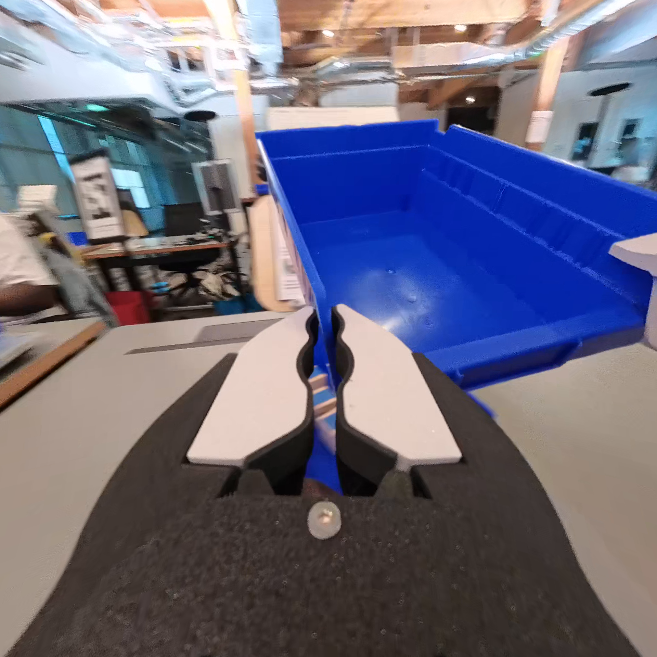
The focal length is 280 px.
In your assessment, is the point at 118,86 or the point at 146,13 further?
the point at 118,86

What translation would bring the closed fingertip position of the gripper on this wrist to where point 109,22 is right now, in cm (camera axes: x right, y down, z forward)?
(-266.0, -370.7, 320.3)

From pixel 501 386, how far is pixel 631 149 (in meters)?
4.572

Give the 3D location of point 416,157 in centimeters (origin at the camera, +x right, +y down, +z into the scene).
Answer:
(10.5, -20.6, 33.1)

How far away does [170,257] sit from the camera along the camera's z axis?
7.960ft

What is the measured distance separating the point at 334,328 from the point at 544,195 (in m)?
0.217

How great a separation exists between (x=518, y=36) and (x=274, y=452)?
6.830 m

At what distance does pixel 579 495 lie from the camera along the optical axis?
0.305 m

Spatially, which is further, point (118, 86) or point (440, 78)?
point (440, 78)

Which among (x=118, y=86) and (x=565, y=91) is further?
(x=565, y=91)

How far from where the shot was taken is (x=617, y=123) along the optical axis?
4906 millimetres

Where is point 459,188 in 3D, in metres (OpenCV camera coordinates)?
(0.139, -0.149, 0.293)

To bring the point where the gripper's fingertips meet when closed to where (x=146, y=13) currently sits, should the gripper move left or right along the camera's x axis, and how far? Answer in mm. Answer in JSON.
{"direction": "left", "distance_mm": 2188}

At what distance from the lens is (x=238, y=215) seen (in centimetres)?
425.2

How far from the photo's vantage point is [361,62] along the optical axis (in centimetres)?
433.5

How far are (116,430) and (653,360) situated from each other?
0.938 m

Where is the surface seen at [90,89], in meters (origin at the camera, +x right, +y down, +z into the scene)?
(-3.320, -3.344, 3.851)

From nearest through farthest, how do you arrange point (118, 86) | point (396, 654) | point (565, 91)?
1. point (396, 654)
2. point (118, 86)
3. point (565, 91)

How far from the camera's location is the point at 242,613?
3.9 cm

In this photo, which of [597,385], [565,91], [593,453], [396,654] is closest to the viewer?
[396,654]

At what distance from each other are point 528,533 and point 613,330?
0.520 feet

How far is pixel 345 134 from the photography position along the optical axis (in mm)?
305

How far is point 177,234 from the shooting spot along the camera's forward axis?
118.32 inches

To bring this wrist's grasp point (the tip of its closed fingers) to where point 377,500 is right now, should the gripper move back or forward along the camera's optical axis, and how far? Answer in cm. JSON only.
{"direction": "back", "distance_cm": 9.1}

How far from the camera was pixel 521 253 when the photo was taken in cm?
23.5

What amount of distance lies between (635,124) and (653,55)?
0.957 meters

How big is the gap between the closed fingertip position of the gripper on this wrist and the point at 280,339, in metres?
0.047
